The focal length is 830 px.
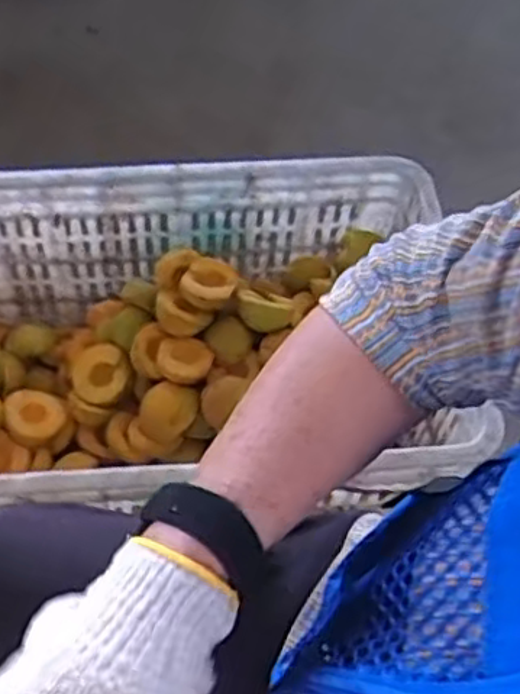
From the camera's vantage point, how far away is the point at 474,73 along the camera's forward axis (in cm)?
142.6

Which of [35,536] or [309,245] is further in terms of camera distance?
[309,245]

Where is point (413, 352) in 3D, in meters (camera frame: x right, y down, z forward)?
(0.067, 0.002, 0.371)

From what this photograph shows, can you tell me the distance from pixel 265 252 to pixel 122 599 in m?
0.659

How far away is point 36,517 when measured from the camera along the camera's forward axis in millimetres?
547

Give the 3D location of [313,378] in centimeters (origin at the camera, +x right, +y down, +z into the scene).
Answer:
(2.4, 1.4, 37.4)

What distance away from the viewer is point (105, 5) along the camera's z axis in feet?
4.766

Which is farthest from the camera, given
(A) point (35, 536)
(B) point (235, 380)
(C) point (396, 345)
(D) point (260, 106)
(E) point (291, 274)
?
(D) point (260, 106)

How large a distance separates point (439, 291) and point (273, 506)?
0.377 feet

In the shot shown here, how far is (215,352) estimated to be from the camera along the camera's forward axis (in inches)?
35.28

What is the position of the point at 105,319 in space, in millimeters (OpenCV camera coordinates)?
(-175, -31, 933)

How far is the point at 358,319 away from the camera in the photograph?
0.381 m

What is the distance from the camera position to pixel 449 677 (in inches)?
11.64

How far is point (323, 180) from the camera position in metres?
0.876

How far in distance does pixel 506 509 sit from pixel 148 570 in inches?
5.44

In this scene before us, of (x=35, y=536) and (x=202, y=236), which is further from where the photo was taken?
(x=202, y=236)

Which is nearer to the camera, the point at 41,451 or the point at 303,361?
the point at 303,361

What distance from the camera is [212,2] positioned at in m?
1.404

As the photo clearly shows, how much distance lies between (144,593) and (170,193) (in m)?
0.602

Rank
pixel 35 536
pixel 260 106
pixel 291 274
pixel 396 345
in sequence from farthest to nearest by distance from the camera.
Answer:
pixel 260 106
pixel 291 274
pixel 35 536
pixel 396 345

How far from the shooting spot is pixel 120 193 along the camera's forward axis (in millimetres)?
859

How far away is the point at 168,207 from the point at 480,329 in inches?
23.12

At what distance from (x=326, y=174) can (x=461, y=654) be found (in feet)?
2.114
